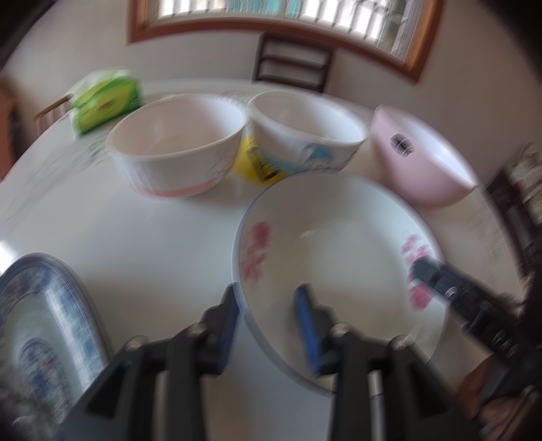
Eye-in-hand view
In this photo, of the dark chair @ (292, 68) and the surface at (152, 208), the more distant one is the dark chair @ (292, 68).
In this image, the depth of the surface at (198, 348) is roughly 7 cm.
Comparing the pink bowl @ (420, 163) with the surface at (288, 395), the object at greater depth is the pink bowl @ (420, 163).
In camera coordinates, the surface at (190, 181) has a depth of 13 cm.
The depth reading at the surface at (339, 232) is 16 cm.
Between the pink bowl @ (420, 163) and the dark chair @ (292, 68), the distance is 92 cm.
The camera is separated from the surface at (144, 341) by 6 cm.
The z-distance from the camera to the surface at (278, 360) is 8 cm.
